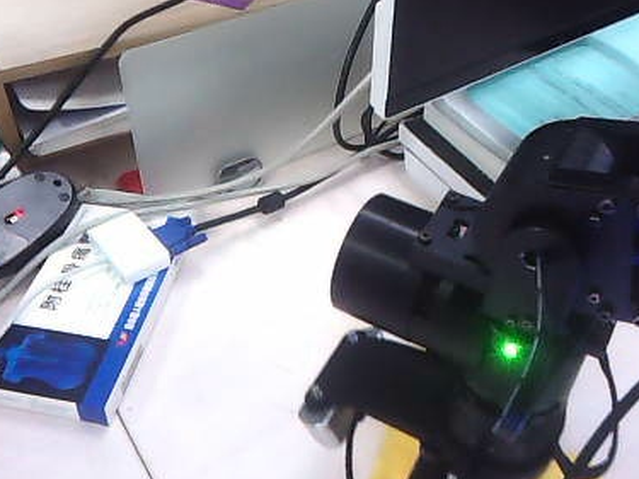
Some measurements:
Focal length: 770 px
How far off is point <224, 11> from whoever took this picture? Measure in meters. 0.672m
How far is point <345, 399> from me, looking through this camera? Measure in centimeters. 42.2cm
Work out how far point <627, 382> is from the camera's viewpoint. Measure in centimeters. 56.7cm
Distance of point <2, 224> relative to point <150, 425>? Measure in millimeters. 205mm
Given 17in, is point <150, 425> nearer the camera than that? No
